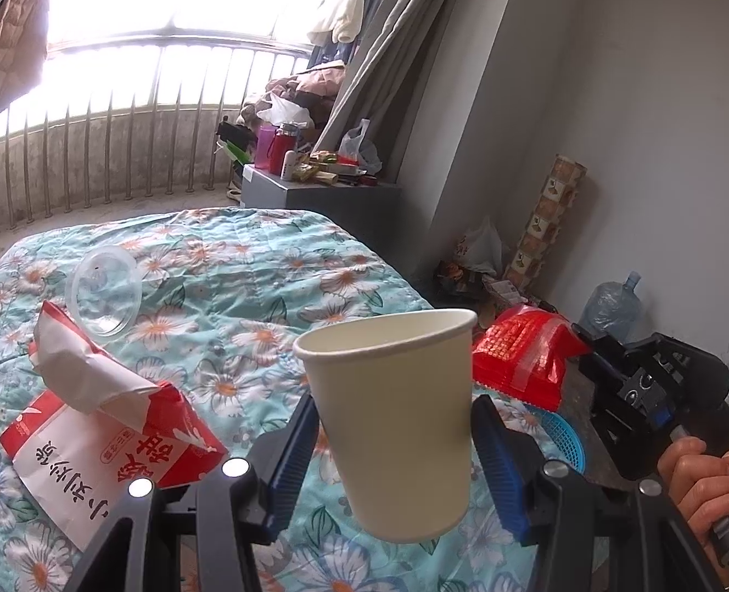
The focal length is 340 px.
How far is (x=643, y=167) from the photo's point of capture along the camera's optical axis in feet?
3.629

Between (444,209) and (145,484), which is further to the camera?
(444,209)

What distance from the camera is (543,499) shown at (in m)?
0.060

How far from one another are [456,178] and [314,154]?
24.09 inches

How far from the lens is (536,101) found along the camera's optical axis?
4.490ft

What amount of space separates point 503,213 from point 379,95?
0.941m

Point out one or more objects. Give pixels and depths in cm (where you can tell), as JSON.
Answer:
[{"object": "bed", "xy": [281, 260], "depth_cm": 39.8}, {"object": "paper cup", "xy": [393, 419], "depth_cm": 9.0}, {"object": "blue basket", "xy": [561, 436]}, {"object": "red-and-white paper bag", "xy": [100, 436]}, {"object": "clear plastic lid", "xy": [105, 296]}, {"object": "red wrapper", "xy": [522, 359]}]

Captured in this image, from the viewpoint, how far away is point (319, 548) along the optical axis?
0.160 m

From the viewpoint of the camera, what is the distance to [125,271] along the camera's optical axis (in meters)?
0.315

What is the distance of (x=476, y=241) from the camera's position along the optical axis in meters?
1.572

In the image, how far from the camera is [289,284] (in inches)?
14.68

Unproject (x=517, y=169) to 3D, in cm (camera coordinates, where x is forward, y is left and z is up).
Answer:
(160.2, -80.9, 69.9)

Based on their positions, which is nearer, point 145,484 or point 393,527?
point 145,484

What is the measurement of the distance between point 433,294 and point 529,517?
144.1 centimetres

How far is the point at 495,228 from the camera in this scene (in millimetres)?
1593

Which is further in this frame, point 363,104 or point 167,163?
point 167,163

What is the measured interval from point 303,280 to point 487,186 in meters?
1.437

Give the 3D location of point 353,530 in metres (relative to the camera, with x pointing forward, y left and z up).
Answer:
(0.175, 0.010, -0.147)
